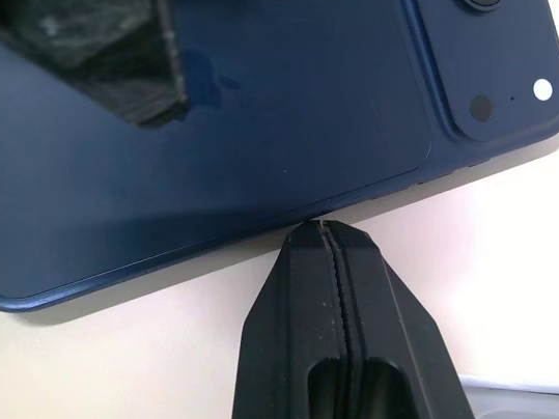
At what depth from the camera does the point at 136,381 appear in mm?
93

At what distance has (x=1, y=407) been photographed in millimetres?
91

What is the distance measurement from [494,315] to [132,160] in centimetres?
9.6

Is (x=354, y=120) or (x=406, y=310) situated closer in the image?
(x=406, y=310)

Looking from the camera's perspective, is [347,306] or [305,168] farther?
[305,168]

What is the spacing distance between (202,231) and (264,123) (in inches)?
1.12

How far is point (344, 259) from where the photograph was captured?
0.076 metres

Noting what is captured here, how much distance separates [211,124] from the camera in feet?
0.305

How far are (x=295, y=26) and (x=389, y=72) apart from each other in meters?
0.026

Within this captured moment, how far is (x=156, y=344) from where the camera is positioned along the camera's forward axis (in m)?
0.096

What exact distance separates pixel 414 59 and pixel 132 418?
4.32 inches

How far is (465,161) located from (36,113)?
10.2 centimetres

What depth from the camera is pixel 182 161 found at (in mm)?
92

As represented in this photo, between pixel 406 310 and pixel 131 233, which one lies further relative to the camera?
pixel 131 233

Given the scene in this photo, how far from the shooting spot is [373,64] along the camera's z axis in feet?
0.336

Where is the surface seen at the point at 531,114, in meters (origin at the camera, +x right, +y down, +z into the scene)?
(0.068, -0.026, 0.108)

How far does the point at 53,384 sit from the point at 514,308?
0.370ft

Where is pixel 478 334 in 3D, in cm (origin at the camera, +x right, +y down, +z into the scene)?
(5.0, 3.1, 10.1)

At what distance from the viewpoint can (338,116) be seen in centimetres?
9.9

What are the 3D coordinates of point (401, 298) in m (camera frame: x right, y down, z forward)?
(0.021, 0.015, 0.070)

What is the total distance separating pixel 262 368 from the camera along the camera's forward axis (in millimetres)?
58
